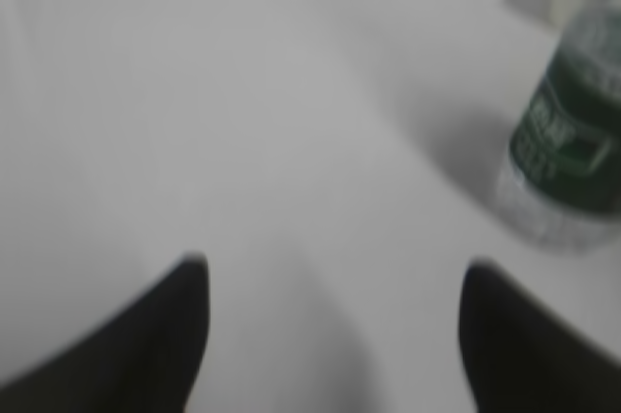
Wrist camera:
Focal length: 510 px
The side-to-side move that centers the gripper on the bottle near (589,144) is 3.3 in right.
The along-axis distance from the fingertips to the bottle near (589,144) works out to 2.4 in.
